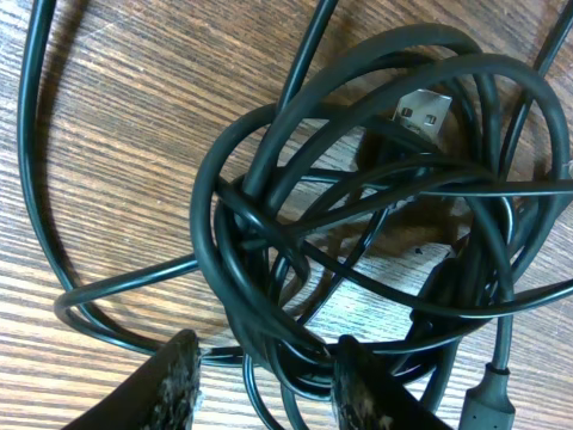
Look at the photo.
What's the distance from my viewpoint to the spot at (158, 143) (inches)?

3.8

How far away does the spot at (75, 385) sit from the point where this was shot (inches)?

5.4

Checking: how far is the spot at (75, 385) from the spot at (148, 172) (inches)?

3.6

how far is the spot at (242, 246) from the spot at (498, 292) in real life
Measure in inches.

3.3

What's the depth of the spot at (498, 292) in this frame (inches)?

4.7

Tell me which of the spot at (14, 314) and the spot at (242, 246) sits nearer to the lens.

spot at (242, 246)

How far does the camera sit from the spot at (204, 133) (inches)?

3.9

